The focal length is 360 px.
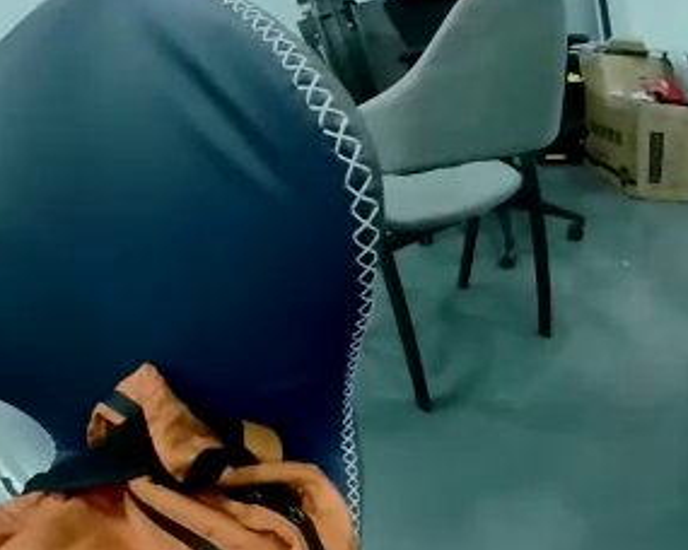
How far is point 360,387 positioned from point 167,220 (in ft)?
2.761

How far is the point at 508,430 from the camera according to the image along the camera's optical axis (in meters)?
0.765

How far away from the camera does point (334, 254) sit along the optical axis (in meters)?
0.174

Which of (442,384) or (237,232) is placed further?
(442,384)

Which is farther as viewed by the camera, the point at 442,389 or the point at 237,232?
the point at 442,389

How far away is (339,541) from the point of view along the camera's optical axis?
17.5 centimetres

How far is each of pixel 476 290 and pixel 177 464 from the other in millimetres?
1212

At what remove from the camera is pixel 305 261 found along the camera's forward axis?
0.607 ft

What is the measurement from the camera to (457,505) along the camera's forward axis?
2.050ft

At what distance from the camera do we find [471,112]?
579mm

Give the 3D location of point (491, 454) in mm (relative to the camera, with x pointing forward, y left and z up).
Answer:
(716, -329, -352)

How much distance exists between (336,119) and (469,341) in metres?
1.011

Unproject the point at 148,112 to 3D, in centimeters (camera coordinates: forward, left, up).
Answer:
(19.4, 10.3, 10.0)

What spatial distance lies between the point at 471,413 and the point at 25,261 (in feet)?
2.886

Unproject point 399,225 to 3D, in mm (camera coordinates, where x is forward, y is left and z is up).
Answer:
(755, -107, 96)

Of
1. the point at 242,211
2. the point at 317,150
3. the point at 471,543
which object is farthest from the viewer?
the point at 471,543

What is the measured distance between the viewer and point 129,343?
245 millimetres

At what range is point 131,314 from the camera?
235 millimetres

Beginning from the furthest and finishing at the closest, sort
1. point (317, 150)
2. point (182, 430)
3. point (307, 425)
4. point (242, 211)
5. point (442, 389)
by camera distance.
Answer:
1. point (442, 389)
2. point (307, 425)
3. point (182, 430)
4. point (242, 211)
5. point (317, 150)

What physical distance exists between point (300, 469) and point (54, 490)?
24.2 centimetres

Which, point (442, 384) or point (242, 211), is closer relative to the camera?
point (242, 211)

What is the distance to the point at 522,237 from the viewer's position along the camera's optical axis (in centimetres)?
157.7

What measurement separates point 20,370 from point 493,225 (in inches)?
69.89
